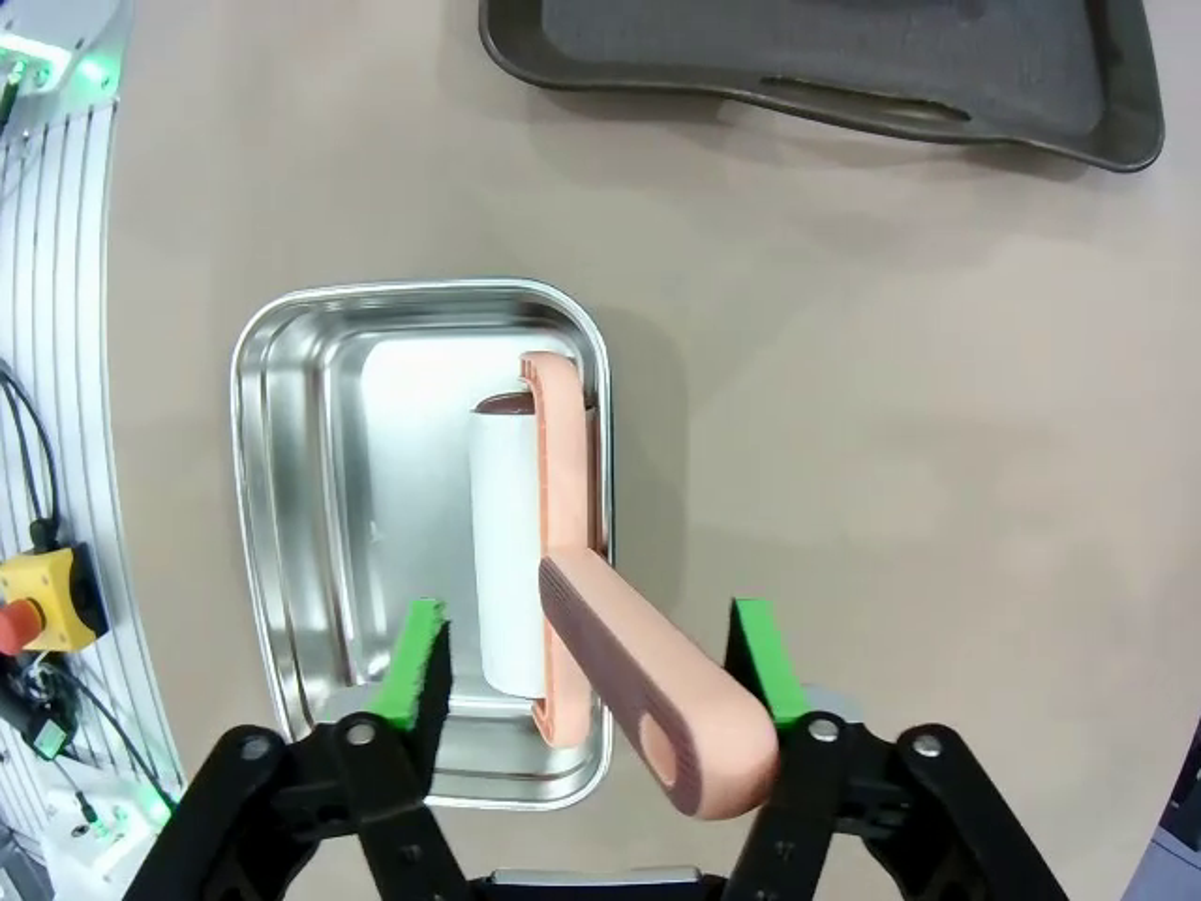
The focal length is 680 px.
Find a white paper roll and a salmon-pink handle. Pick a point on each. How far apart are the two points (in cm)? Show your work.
White paper roll: pixel (507, 520), depth ~ 21.6 cm
Salmon-pink handle: pixel (702, 733), depth ~ 10.1 cm
Offset in the image plane ~ 5.2 cm
Depth offset = 21.6 - 10.1 = 11.5 cm
Straight-line distance = sqrt(offset in the image plane**2 + depth offset**2) = sqrt(5.2**2 + 11.5**2) = 12.6 cm
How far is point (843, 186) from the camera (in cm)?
23.6
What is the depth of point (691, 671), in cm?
11.8
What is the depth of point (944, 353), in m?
0.24
